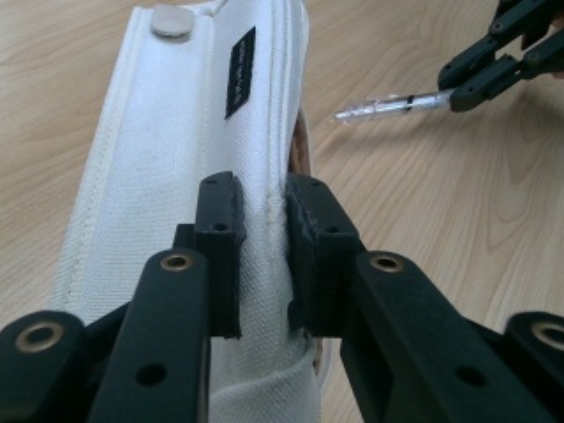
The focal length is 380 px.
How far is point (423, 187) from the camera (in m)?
0.25
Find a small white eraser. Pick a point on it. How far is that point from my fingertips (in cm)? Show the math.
Where the fingertips would meet: at (270, 218), depth ≈ 11.2 cm
Small white eraser: at (171, 22), depth ≈ 23.2 cm
Forward = object depth - fingertip depth = 23.2 - 11.2 = 12.0 cm
Right of the fingertips ≈ -4.9 cm
Down from the fingertips ≈ -11.8 cm
Total distance = √(forward² + right² + down²) = √(12.0² + (-4.9)² + (-11.8)²) = 17.5 cm
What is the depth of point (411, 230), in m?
0.23
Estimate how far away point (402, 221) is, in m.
0.23
